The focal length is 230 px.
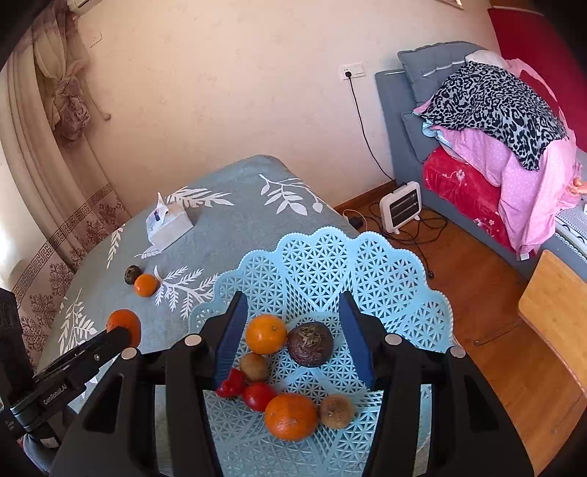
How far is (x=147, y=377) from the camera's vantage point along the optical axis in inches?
2.37

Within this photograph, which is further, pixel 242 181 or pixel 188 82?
pixel 188 82

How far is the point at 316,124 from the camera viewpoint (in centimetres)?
118.9

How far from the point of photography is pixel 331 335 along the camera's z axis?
0.171 meters

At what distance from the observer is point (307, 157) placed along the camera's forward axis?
4.206 feet

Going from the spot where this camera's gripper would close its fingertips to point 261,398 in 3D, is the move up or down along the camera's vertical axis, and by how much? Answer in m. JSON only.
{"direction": "down", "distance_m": 0.087}

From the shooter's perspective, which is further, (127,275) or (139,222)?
(139,222)

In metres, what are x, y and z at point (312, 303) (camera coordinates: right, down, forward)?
(0.021, 0.062, 0.214)

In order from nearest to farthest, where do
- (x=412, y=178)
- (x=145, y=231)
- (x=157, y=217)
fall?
1. (x=157, y=217)
2. (x=145, y=231)
3. (x=412, y=178)

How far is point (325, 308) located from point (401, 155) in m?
1.462

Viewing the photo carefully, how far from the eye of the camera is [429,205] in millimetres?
1261

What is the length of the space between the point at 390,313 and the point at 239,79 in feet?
4.066

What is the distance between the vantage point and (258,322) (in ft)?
0.595

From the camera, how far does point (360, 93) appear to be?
45.03 inches

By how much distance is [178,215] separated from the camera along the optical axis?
413 millimetres

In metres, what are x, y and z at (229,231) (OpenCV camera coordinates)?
(-0.107, -0.017, 0.382)

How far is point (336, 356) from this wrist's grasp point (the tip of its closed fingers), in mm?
80

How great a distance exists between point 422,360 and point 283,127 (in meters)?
1.280

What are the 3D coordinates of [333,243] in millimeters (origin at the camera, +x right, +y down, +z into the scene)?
(38, 3, 202)

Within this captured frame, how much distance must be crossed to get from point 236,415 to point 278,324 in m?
0.092

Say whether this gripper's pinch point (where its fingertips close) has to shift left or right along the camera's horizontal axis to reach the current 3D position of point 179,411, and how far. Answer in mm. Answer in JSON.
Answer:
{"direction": "left", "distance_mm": 32}

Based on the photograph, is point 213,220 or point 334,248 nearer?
point 334,248

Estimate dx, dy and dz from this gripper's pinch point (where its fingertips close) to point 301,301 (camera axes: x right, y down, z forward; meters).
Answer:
(0.009, 0.024, 0.089)

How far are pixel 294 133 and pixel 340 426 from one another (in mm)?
1299

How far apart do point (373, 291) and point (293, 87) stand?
1238 millimetres

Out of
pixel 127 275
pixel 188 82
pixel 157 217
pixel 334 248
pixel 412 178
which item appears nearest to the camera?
pixel 334 248

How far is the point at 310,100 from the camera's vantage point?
110.2cm
